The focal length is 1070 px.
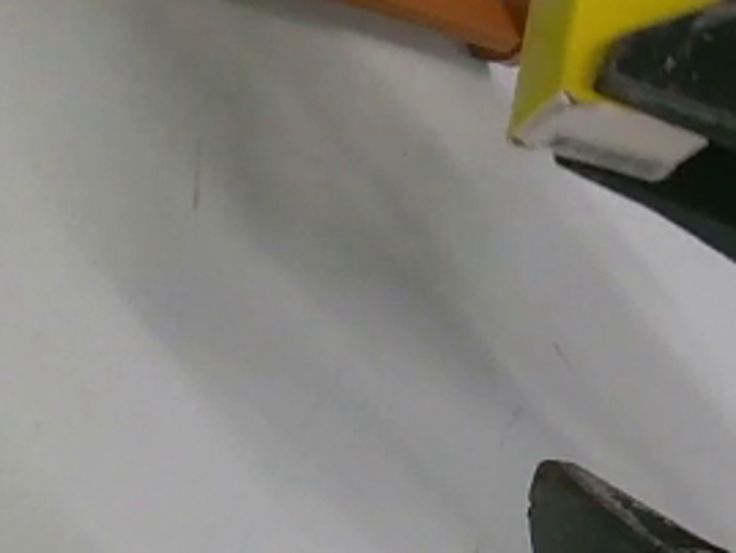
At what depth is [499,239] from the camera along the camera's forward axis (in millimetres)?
414

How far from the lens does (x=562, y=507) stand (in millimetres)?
138

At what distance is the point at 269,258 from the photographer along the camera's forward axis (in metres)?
0.33

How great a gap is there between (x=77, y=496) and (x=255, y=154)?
0.14 meters

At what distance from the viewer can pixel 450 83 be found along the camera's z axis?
445 millimetres

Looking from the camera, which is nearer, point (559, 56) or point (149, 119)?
point (559, 56)

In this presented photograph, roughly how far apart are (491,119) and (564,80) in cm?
21.8

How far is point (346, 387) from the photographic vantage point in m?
0.32

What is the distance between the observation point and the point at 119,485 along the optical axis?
0.26 m

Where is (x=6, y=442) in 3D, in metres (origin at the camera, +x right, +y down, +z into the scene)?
(-0.085, 0.039, 0.242)

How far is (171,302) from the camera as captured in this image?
0.30 metres

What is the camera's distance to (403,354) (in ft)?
1.14

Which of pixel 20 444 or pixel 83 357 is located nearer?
pixel 20 444

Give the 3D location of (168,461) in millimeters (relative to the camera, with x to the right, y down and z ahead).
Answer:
(-51, 48, 269)

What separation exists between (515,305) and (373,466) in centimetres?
11.1

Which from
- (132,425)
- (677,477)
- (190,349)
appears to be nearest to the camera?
(132,425)

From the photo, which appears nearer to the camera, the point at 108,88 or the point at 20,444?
the point at 20,444

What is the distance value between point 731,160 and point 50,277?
6.80 inches

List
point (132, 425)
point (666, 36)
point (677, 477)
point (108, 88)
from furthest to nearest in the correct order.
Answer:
point (677, 477)
point (108, 88)
point (132, 425)
point (666, 36)

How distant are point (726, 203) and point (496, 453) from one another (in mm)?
120

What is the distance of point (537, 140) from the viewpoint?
0.844 ft

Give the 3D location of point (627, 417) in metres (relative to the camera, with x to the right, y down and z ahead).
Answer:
(0.097, 0.054, 0.413)

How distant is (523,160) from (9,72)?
227 mm
